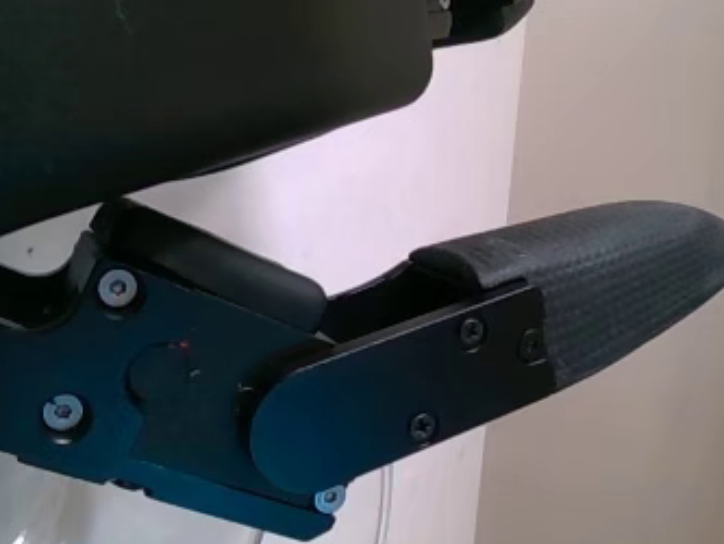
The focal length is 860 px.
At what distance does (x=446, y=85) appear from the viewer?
0.406 meters

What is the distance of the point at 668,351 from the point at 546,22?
25.1 cm

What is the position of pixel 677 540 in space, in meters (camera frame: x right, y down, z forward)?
(0.247, 0.211, 0.668)

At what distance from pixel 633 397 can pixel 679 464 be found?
0.063 metres

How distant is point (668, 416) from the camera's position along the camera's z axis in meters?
0.639

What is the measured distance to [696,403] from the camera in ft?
2.064

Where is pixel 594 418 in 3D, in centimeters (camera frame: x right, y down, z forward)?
(18.0, 11.4, 66.2)

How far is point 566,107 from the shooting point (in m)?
0.592

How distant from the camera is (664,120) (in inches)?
22.78

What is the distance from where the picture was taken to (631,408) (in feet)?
2.126

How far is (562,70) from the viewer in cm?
58.6

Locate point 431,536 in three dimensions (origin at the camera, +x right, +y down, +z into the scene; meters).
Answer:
(0.042, 0.158, 0.510)

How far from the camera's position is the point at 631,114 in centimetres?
58.3

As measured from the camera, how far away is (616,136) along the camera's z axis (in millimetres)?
589
